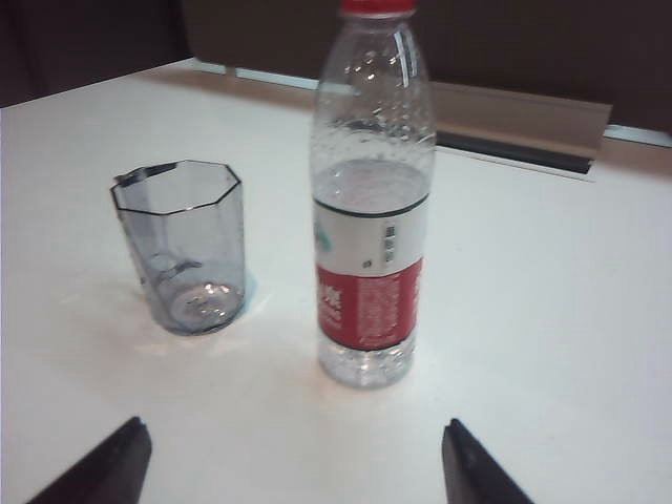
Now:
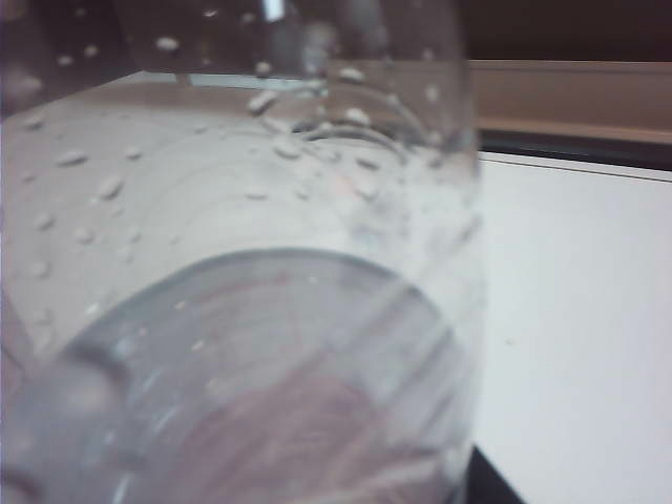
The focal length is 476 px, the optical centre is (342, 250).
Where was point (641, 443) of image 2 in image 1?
[513, 290]
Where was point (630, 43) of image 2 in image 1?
[566, 88]
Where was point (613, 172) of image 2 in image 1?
[539, 172]
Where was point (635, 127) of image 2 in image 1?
[563, 145]
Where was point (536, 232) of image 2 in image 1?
[483, 201]
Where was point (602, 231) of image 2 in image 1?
[522, 203]
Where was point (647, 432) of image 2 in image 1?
[517, 287]
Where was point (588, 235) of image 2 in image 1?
[513, 205]
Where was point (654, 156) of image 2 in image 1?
[568, 165]
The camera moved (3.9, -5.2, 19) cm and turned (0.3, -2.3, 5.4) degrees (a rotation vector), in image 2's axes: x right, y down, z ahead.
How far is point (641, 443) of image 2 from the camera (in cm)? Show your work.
Same point in image 1: (513, 290)
Lens distortion: small
Without the rotation = (513, 290) rotated by (-0.3, 2.3, -5.4) degrees = (538, 276)
Disparity in y = 276 - 443 = -167 px
Pixels from centre = 276 - 250 = 26 px
Depth = (focal length * move down - pixels from centre * move ahead) / disparity = (476 * (-5.2) - 26 * 19) / (-167) = (-2475.2 - 494) / (-167) = -2969.2 / (-167) = 17.8 cm
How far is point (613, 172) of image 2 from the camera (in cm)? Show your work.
Same point in image 1: (539, 172)
Lens distortion: small
Without the rotation = (539, 172) rotated by (-0.3, 2.3, -5.4) degrees = (553, 154)
Disparity in x = 553 - 613 = -60 px
Pixels from centre = 553 - 342 = 211 px
Depth = (focal length * move right - pixels from centre * move ahead) / disparity = (476 * 3.9 - 211 * 19) / (-60) = (1856.4 - 4009) / (-60) = -2152.6 / (-60) = 35.9 cm
